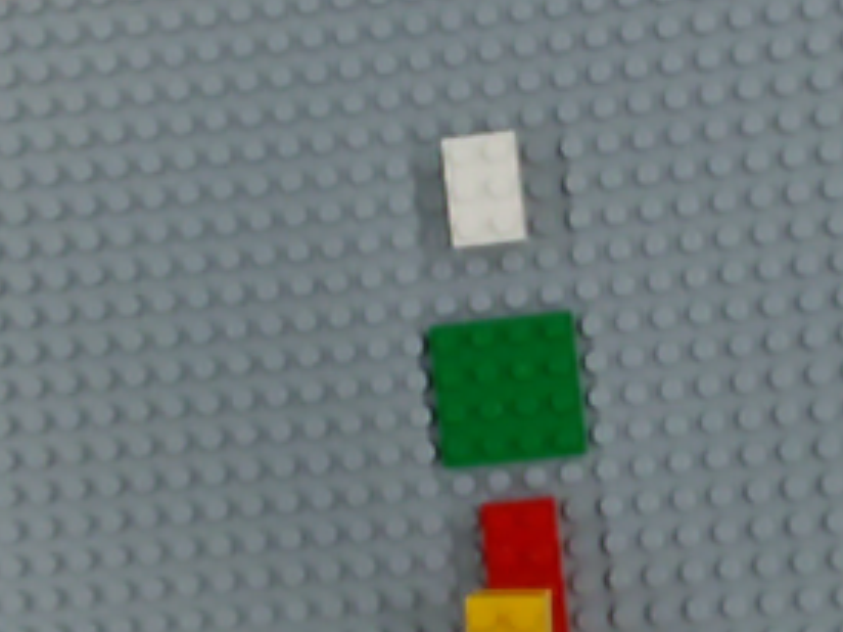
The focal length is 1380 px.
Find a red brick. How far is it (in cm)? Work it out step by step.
Position in the image: (519, 544)
Opposite edges: (487, 579), (563, 573)
Apparent size = sqrt((563 - 487)**2 + (579 - 573)**2) = 76 px
Physical size ~ 1.6 cm
Distance from the camera = focal length * physical size / apparent size = 1380 * 1.6 / 76 = 29.1 cm
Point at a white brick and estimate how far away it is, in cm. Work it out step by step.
Position in the image: (482, 191)
Opposite edges: (477, 133), (489, 243)
Apparent size = sqrt((489 - 477)**2 + (243 - 133)**2) = 111 px
Physical size ~ 2.4 cm
Distance from the camera = focal length * physical size / apparent size = 1380 * 2.4 / 111 = 29.8 cm
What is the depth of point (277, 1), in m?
0.31
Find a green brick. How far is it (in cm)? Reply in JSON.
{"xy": [510, 394], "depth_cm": 30.0}
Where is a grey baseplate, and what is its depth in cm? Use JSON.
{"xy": [81, 461], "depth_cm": 31.1}
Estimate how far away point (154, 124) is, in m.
0.31
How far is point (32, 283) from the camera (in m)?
0.31
